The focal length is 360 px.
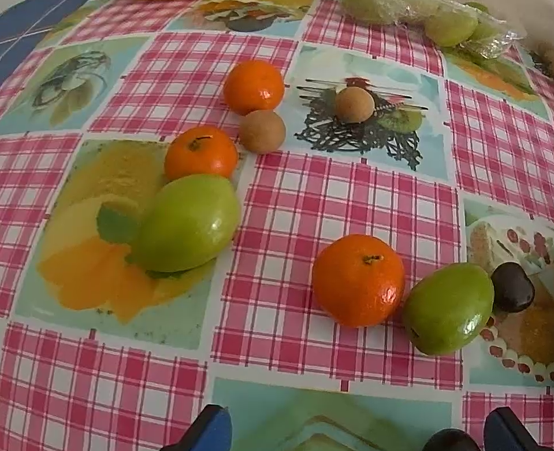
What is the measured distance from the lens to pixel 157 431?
0.130 metres

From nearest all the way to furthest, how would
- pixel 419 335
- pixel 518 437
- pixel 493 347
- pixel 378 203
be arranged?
pixel 518 437 → pixel 419 335 → pixel 493 347 → pixel 378 203

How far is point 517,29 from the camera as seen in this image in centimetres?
25.4

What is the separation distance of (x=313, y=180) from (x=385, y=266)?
0.254 ft

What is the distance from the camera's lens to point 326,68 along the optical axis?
254 mm

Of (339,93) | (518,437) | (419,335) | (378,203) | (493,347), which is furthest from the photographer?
(339,93)

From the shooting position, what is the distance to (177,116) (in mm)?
222

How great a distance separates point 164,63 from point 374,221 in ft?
0.670

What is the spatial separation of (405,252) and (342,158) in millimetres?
68

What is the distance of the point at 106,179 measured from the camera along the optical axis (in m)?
0.196

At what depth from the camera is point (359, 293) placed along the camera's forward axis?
135 mm

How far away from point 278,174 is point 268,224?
0.108ft

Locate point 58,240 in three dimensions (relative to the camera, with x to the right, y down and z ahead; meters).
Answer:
(-0.126, 0.000, 0.176)

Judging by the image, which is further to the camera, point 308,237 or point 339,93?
point 339,93

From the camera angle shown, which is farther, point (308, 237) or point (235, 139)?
point (235, 139)

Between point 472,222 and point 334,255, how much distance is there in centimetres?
10.6

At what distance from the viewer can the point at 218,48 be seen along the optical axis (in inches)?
10.31

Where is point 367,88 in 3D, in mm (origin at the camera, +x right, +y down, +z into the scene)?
(61, -105, 247)

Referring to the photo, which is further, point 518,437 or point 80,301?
point 80,301

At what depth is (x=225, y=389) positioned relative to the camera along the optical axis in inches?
5.54

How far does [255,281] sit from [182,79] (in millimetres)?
168

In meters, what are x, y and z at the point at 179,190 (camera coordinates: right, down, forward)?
(-0.043, -0.016, 0.151)

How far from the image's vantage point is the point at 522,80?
0.302 metres
